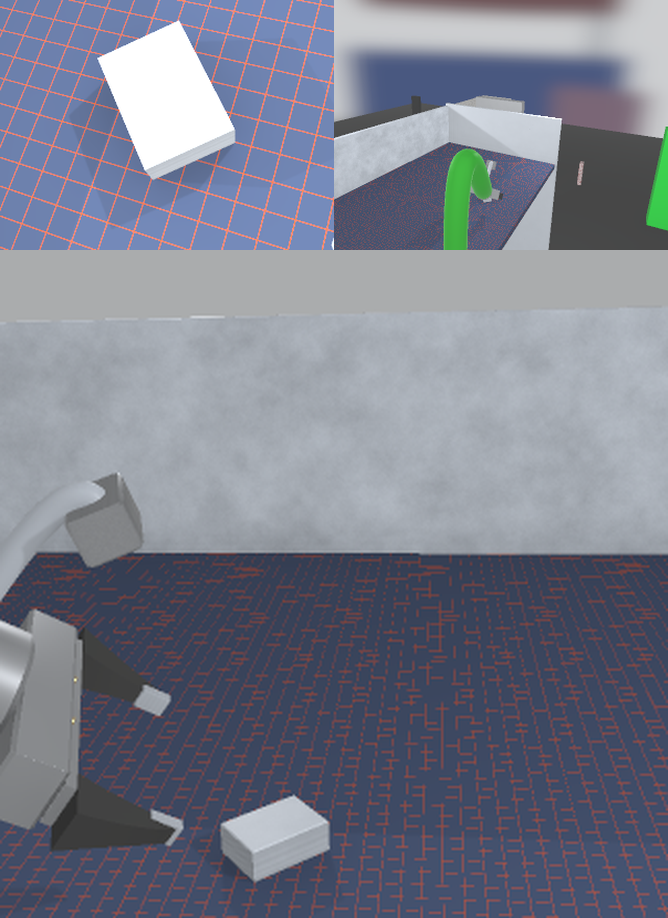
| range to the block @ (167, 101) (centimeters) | 18.0 |
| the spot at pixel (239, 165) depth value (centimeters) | 18.8 |
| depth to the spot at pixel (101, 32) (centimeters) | 21.3 |
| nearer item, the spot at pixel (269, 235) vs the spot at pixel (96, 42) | spot at pixel (269, 235) |
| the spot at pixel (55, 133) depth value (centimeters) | 20.2 |
